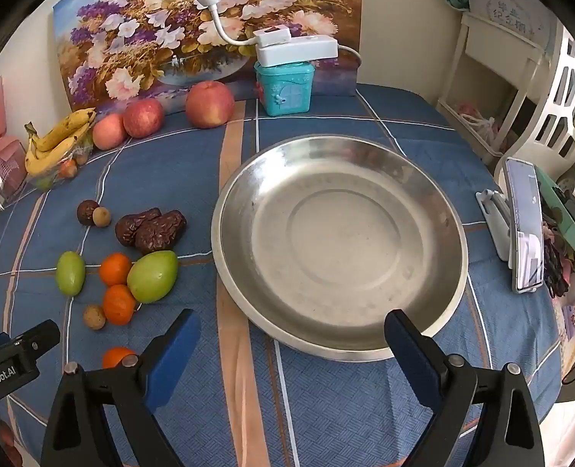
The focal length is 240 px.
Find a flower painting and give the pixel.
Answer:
[200, 37]

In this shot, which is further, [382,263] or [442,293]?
[382,263]

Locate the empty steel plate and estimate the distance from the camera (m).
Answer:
(340,247), 0.213 m

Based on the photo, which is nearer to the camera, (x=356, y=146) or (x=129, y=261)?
(x=129, y=261)

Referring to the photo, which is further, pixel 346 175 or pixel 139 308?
pixel 346 175

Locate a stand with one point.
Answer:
(498, 229)

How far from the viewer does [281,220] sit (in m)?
0.228

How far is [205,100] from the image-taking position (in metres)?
0.281

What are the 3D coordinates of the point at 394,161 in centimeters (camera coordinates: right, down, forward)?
(12.2, -8.4, 24.2)

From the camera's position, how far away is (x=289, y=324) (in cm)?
16.1

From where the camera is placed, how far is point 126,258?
185 mm

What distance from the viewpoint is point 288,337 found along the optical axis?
0.458 feet

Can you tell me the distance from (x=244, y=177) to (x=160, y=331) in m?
0.164

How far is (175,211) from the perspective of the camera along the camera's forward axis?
21.3cm

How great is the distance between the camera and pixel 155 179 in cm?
26.1

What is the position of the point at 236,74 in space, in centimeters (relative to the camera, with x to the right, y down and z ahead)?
(-9.1, -28.2, 33.9)

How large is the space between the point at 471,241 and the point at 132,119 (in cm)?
51.8

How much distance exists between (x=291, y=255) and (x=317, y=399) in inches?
4.89

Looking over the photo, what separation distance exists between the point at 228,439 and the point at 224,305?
11.4 cm

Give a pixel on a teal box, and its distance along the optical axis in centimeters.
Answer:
(285, 84), 29.3 centimeters

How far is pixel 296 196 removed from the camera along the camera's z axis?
244 mm
